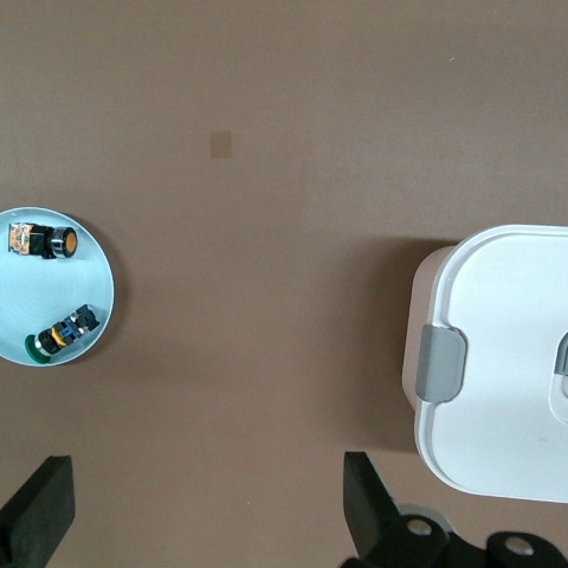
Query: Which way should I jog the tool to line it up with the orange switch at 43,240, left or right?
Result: Confirmed: left.
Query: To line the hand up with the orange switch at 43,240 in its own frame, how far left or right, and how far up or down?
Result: Move 207 mm left and 85 mm up.
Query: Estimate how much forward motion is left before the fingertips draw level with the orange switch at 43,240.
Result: The orange switch at 43,240: 347 mm.
